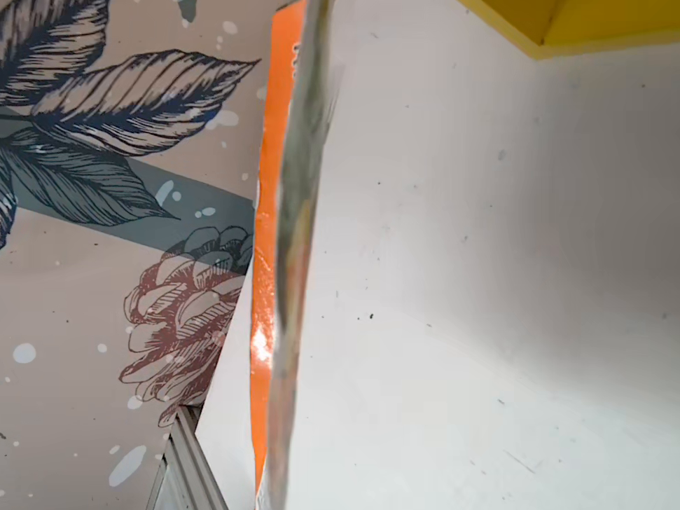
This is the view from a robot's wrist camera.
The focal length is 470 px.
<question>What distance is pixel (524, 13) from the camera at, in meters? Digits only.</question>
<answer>0.272</answer>
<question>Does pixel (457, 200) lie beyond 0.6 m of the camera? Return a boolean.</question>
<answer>False</answer>
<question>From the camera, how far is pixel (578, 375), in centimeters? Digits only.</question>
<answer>22.5</answer>
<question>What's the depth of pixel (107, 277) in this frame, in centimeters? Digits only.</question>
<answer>51.0</answer>
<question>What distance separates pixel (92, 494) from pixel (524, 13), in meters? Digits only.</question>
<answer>0.652</answer>
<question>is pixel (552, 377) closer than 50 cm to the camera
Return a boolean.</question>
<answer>True</answer>
